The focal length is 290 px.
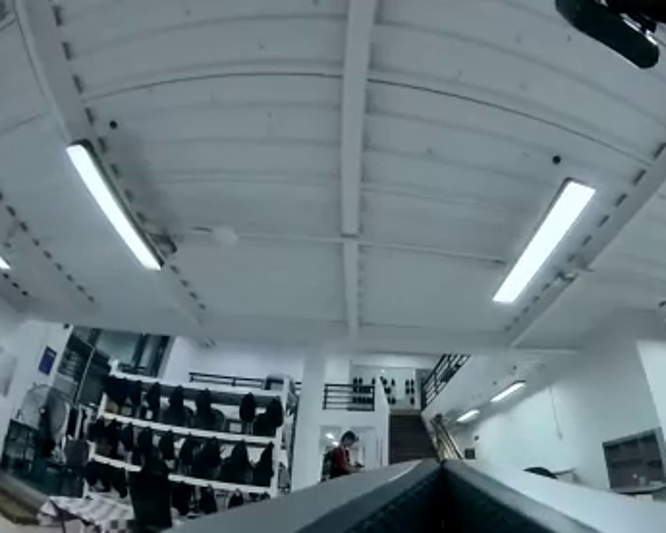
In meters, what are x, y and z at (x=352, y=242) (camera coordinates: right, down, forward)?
(0.141, -0.184, 2.277)

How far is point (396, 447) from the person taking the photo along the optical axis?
5100mm

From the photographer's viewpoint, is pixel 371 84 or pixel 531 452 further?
pixel 531 452

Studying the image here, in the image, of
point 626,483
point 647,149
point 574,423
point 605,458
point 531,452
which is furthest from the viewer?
point 531,452

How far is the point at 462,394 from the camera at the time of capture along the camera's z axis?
184.19 inches

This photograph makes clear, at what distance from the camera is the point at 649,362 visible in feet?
6.317

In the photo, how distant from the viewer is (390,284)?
113.81 inches

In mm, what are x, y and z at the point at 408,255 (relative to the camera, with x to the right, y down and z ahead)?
(651, -105, 2550)

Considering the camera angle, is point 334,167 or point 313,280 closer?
point 334,167

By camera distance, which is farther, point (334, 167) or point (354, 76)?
point (334, 167)

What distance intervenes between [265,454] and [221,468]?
461 millimetres

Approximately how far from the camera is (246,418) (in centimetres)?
251.4

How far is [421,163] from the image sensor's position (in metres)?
1.859

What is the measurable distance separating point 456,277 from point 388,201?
1.074 m

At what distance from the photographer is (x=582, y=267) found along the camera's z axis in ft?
6.439

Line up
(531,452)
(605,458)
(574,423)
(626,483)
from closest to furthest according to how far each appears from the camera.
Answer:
(626,483) → (605,458) → (574,423) → (531,452)

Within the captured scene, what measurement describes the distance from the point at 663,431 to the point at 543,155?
321.5cm

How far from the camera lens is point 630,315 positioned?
232.8 centimetres

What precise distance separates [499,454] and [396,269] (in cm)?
481.1

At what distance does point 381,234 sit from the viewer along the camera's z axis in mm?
2411

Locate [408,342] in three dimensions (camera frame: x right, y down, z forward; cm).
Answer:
(88.2, 92.4, 338.9)

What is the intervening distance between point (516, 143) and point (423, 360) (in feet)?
15.546

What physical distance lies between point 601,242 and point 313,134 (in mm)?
2363
